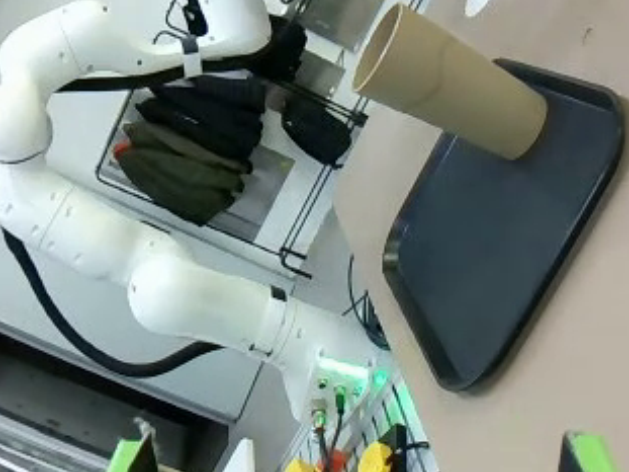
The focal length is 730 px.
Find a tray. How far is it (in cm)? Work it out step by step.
Position in the image: (488, 225)
Edge pixels: (420, 345), (573, 80)
Span in pixels = sqrt((573 - 420)**2 + (345 - 80)**2) = 306 px
Real span ~ 26.6 cm
Depth = focal length * real span / span in pixels = 730 * 26.6 / 306 = 63.5 cm
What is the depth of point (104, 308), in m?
4.414
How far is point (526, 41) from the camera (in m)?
0.726
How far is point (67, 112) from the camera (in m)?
4.212
